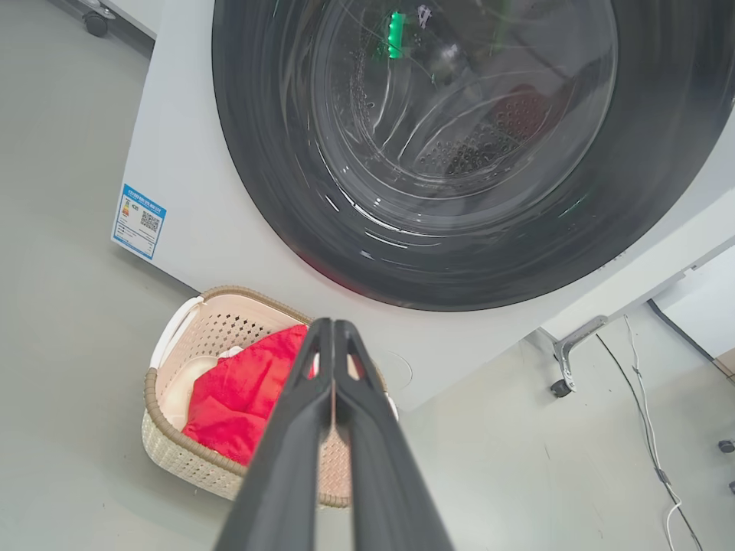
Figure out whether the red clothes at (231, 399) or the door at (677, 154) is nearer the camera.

door

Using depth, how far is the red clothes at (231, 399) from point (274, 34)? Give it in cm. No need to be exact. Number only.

39

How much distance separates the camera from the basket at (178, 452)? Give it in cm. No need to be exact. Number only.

30

